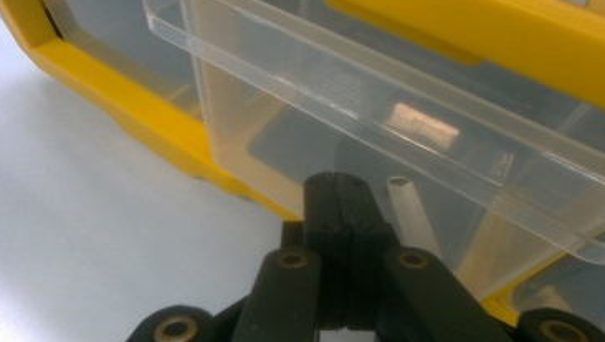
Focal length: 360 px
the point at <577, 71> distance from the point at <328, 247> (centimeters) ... 6
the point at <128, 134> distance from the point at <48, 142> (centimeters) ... 4
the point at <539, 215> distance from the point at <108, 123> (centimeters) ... 20
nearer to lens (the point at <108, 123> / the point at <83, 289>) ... point at <83, 289>
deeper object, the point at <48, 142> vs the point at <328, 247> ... point at <48, 142>
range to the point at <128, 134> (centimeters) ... 19
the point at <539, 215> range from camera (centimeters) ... 7
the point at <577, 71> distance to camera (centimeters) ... 6
